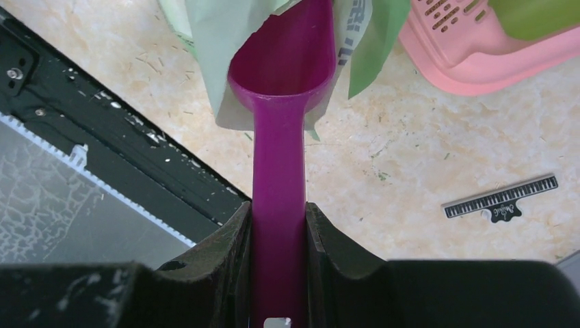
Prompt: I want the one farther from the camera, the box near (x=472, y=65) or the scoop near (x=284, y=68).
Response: The box is more distant.

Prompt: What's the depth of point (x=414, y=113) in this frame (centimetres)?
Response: I'd say 37.1 cm.

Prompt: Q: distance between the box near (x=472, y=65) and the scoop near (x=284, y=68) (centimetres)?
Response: Roughly 18.9 cm.

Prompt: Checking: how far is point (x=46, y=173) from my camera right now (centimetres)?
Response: I'd say 42.1 cm.

